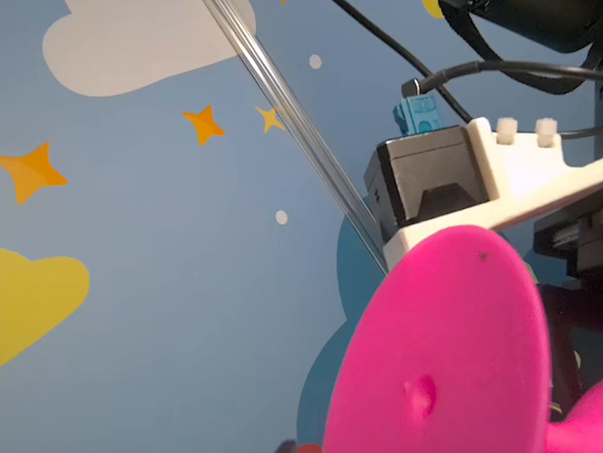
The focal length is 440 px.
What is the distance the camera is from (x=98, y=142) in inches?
25.20

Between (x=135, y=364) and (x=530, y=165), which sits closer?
(x=530, y=165)

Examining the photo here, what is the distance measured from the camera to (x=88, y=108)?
0.65 m

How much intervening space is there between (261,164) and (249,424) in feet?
1.29

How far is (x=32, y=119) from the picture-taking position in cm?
60.0

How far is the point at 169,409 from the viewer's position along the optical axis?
0.60 m

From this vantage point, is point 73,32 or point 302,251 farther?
point 302,251

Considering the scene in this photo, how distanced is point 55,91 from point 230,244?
0.29 metres

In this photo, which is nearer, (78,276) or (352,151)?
(78,276)

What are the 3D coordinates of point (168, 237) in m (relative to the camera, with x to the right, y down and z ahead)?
(-0.176, 0.013, 0.663)

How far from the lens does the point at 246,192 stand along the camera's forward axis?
30.33 inches

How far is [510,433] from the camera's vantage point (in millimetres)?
65

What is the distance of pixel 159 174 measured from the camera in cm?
68.2

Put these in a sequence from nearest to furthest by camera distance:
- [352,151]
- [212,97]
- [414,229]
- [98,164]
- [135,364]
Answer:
[414,229] < [135,364] < [98,164] < [212,97] < [352,151]

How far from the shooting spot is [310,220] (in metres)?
0.85

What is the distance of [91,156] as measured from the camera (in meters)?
0.63

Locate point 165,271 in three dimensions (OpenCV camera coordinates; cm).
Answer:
(-17.3, 5.6, 64.5)

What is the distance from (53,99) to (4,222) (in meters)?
0.16

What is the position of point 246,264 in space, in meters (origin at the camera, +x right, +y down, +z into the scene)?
(-0.079, 0.056, 0.727)

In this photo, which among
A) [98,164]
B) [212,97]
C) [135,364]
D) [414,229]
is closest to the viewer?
[414,229]

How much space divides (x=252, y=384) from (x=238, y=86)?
0.48m

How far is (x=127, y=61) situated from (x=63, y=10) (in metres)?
0.09

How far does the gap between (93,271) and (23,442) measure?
0.563 feet
